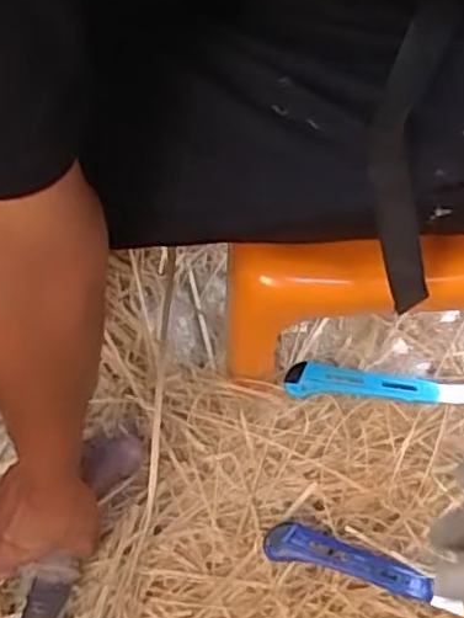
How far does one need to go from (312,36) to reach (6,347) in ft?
0.724

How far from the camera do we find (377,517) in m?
0.639

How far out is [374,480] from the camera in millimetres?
657

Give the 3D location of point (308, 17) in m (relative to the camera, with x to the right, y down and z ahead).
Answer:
(0.039, -0.149, 0.385)

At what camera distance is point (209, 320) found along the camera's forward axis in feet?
2.519

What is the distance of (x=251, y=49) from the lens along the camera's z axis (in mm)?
389

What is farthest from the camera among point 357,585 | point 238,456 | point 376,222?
point 238,456

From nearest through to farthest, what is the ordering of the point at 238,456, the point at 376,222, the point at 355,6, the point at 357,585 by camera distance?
1. the point at 355,6
2. the point at 376,222
3. the point at 357,585
4. the point at 238,456

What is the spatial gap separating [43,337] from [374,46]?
227mm

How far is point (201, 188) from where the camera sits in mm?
403

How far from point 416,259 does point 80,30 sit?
0.794 feet

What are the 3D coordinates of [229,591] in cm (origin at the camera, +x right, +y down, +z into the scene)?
(-0.2, 24.0, 63.9)

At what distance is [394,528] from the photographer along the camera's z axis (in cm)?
63.1

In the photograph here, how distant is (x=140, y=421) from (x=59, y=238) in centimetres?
38.4

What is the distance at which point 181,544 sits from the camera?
25.92 inches

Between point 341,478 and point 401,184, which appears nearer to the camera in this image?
point 401,184

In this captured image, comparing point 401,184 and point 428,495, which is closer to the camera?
point 401,184

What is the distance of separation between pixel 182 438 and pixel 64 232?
0.377 m

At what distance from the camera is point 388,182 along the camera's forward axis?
406 mm

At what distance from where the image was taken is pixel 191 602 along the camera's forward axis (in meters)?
0.645

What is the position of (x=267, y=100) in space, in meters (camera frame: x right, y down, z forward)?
(0.019, -0.111, 0.400)

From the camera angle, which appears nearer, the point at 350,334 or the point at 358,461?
the point at 358,461

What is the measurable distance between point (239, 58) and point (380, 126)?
0.267ft
